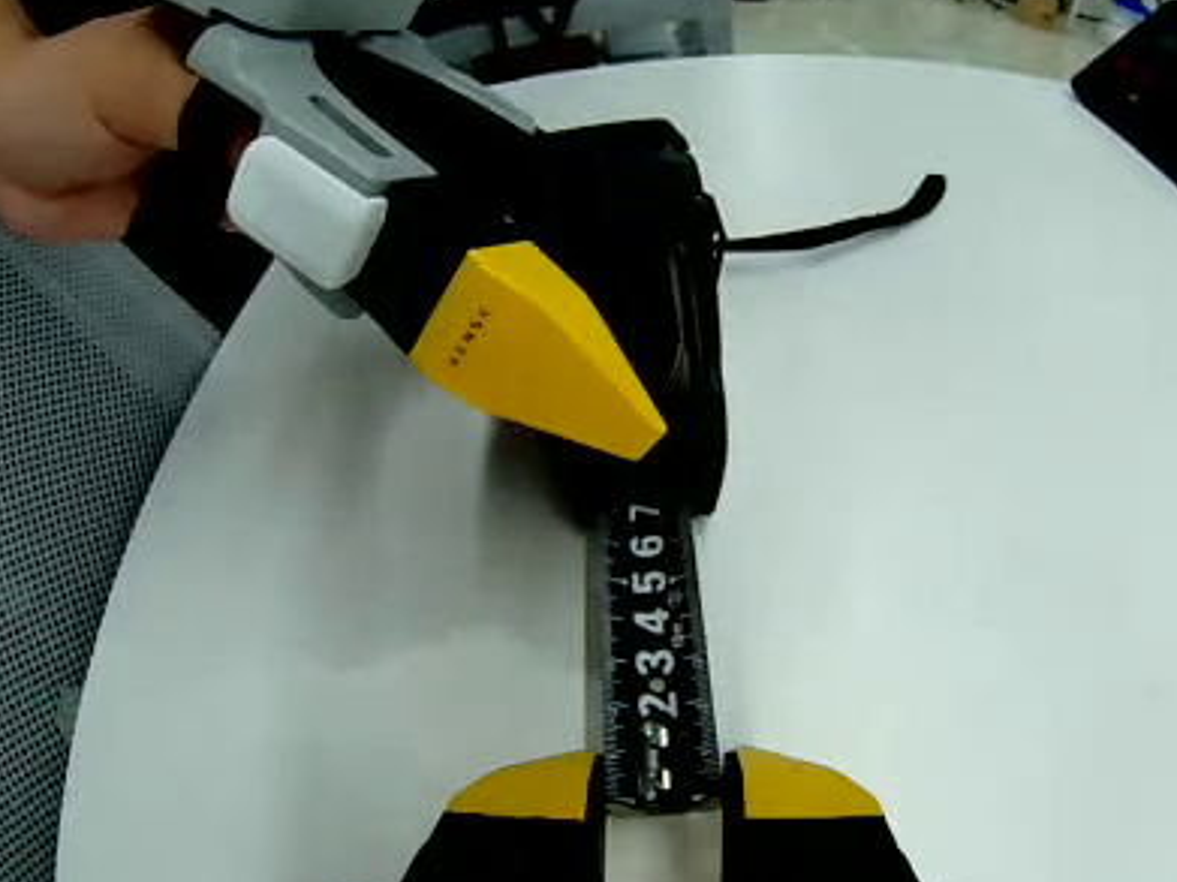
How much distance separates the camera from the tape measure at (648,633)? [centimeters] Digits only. 12.5
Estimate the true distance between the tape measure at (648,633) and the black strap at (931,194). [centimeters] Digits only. 23.9
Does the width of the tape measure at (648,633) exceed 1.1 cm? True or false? true
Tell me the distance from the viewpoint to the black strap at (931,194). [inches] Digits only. 10.3
